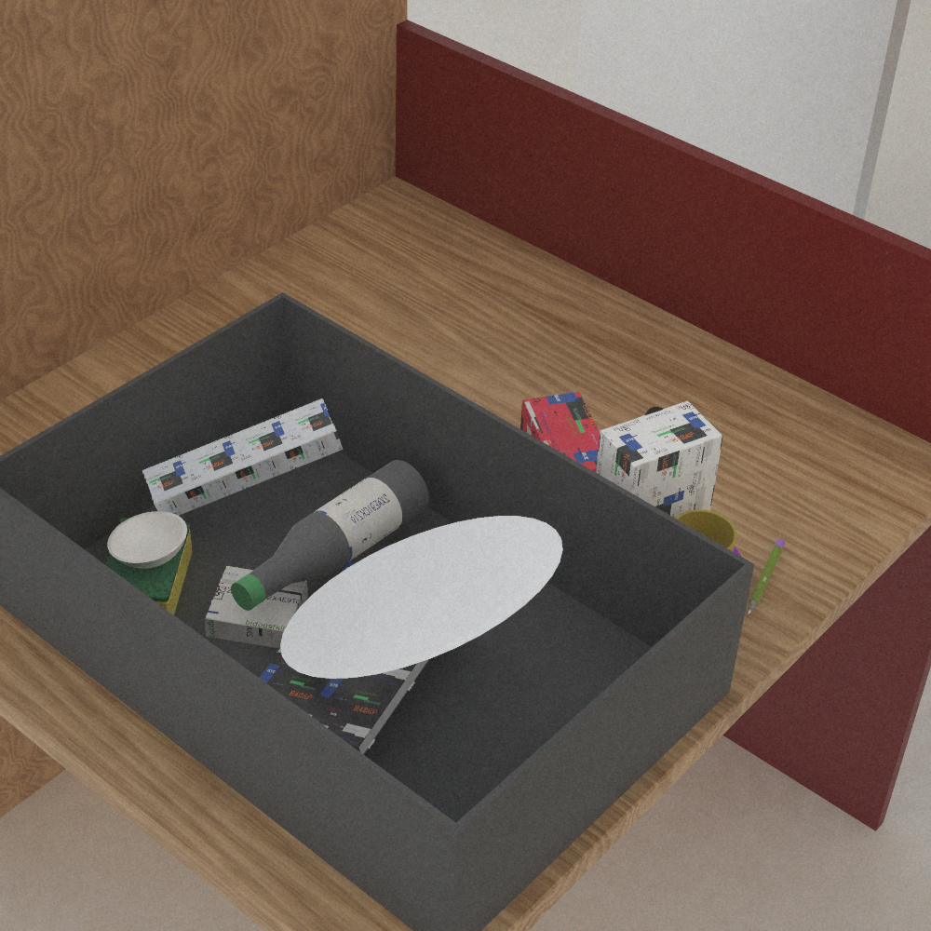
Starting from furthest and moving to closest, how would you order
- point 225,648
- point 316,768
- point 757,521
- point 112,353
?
1. point 112,353
2. point 757,521
3. point 225,648
4. point 316,768

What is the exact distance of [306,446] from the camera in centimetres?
174.3

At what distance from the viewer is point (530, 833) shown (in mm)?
1447

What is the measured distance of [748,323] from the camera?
2.060 m

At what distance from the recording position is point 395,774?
5.190 ft

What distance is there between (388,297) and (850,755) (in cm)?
85.8

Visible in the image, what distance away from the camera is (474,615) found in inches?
57.95

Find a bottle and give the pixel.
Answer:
(338, 532)

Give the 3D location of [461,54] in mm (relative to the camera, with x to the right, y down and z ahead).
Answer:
(-5, -506, 2158)

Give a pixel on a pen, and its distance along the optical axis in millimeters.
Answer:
(765,574), 1784 millimeters

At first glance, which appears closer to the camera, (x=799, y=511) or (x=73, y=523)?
(x=73, y=523)

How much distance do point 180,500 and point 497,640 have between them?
1.125ft

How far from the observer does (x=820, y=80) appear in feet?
9.207

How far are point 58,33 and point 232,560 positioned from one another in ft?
1.862

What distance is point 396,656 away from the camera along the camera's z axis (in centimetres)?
145.6

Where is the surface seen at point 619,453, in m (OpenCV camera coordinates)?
(0.147, -0.011, 1.671)

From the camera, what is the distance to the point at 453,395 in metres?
1.731

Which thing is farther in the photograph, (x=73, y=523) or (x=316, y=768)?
(x=73, y=523)

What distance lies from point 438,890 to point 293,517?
545mm
